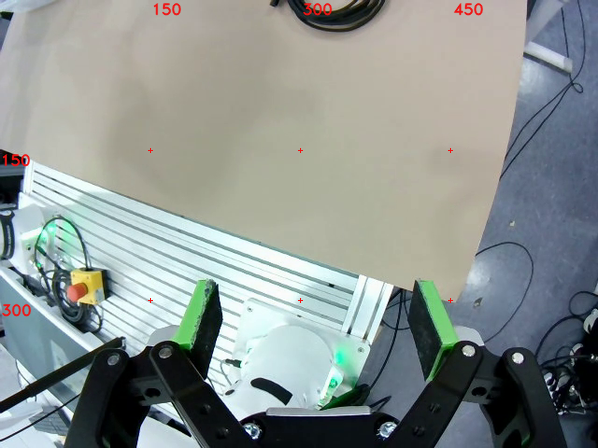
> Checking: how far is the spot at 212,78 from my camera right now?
Estimated at 418 mm.
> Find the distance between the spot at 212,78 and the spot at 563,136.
1312 mm
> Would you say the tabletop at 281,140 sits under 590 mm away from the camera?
Yes.
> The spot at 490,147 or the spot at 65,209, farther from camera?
The spot at 65,209 is the farther one.
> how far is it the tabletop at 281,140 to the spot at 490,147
Around 252 mm.
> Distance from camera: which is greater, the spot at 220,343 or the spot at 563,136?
That would be the spot at 563,136.
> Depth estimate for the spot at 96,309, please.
It's 749 mm away.
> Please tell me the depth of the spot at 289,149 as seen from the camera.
Its depth is about 405 mm.
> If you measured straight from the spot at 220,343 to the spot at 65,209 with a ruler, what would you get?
Somewhere around 541 mm.
